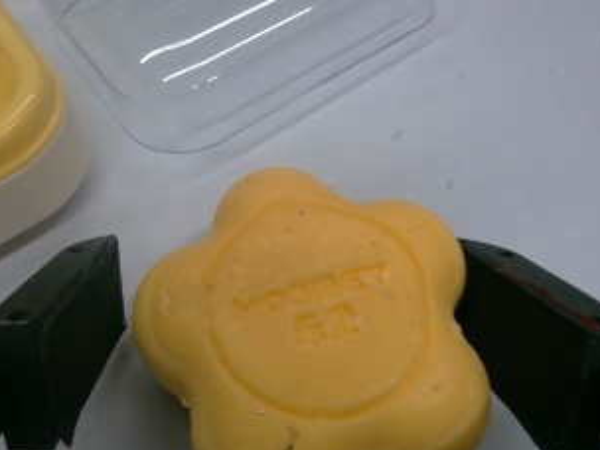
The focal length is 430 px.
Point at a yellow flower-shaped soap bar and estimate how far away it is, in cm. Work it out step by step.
Position in the image: (300, 340)
Edges: (135, 321), (452, 321)
Span in pixels = 452 − 135 = 317 px
Physical span ≈ 5.4 cm
Distance from the camera = focal length × physical span / span in pixels = 430 × 5.4 / 317 = 7.3 cm
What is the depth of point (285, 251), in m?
0.076
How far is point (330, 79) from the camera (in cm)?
14.4
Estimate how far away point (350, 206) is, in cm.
8.2
